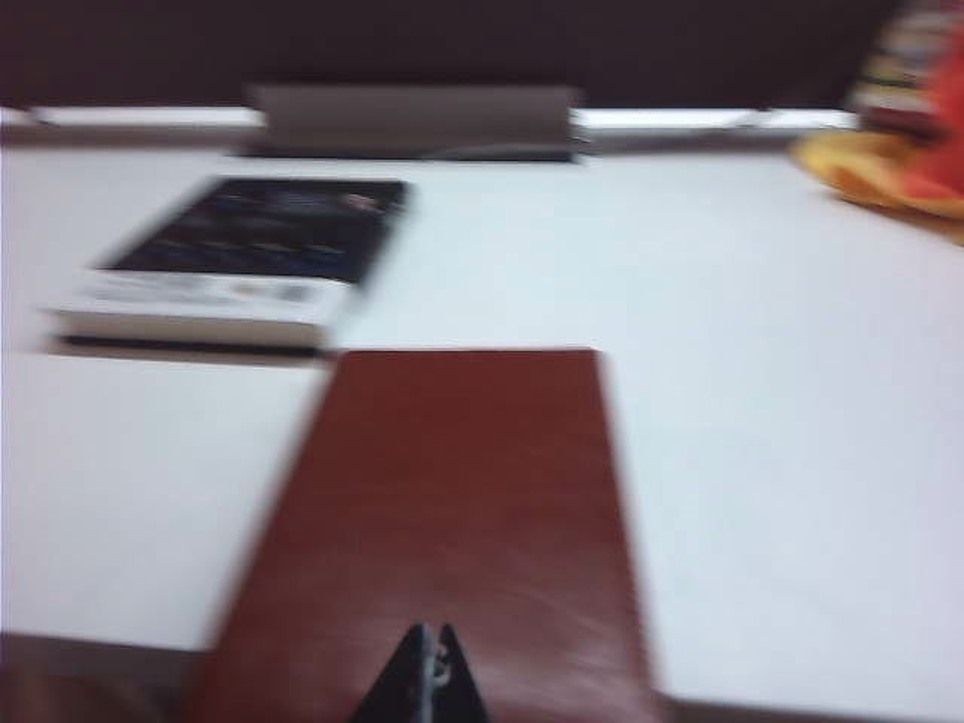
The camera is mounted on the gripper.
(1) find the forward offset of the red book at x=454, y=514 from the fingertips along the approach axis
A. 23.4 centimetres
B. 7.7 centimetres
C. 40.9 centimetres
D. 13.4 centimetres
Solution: D
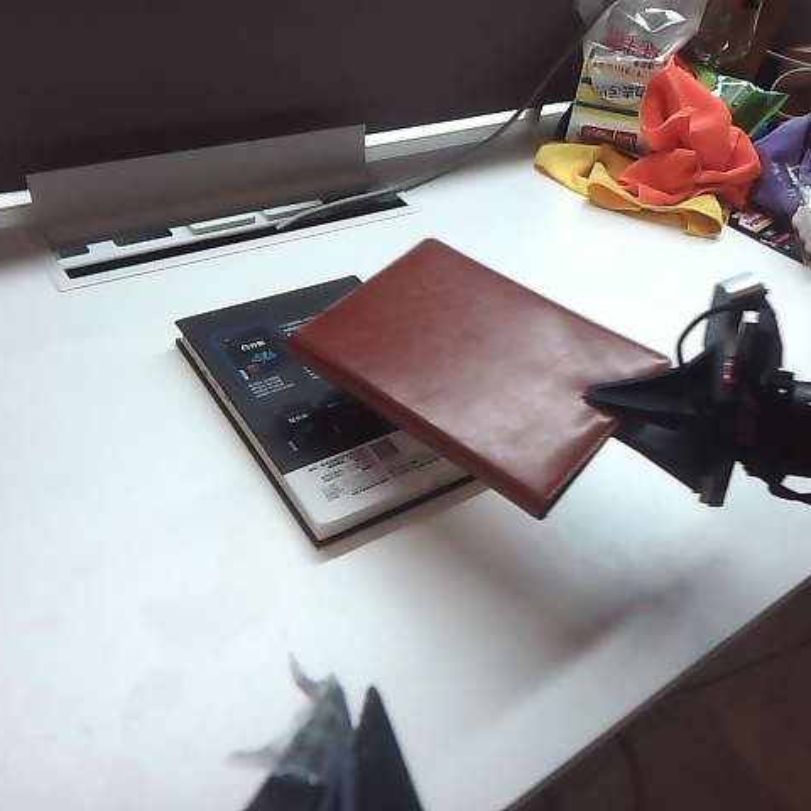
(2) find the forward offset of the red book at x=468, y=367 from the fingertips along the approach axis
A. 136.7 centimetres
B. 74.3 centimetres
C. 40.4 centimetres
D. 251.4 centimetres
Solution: C
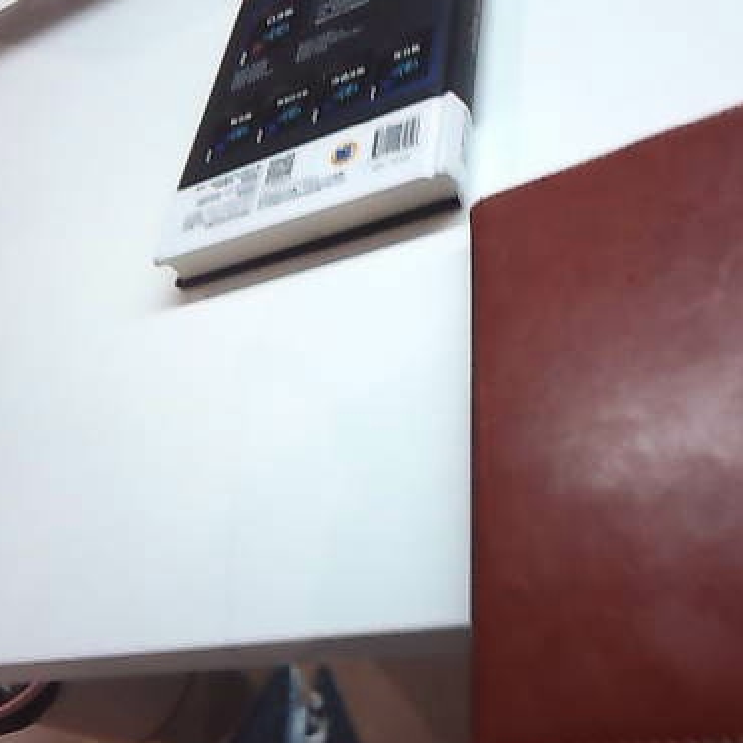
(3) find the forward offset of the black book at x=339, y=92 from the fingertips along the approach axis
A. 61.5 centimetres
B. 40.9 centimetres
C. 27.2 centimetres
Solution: B
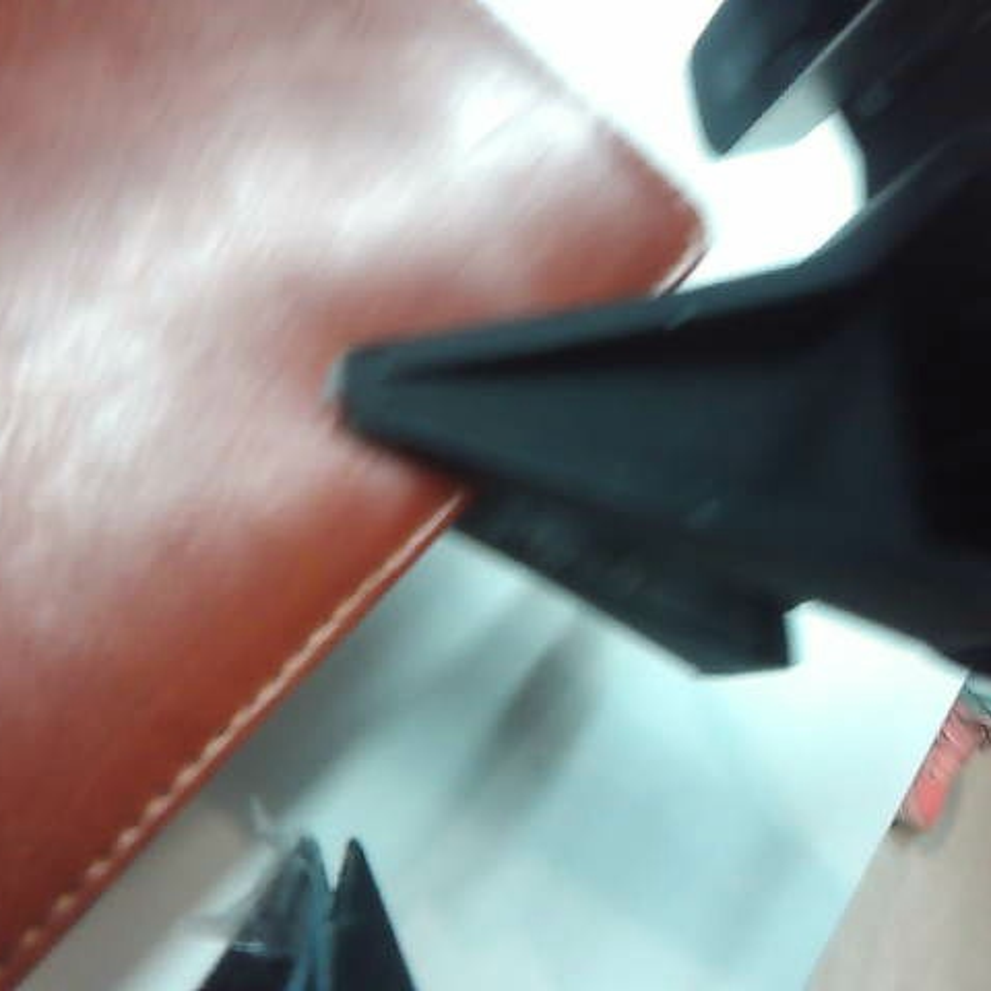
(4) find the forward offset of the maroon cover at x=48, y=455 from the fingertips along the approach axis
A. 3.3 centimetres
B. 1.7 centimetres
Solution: A
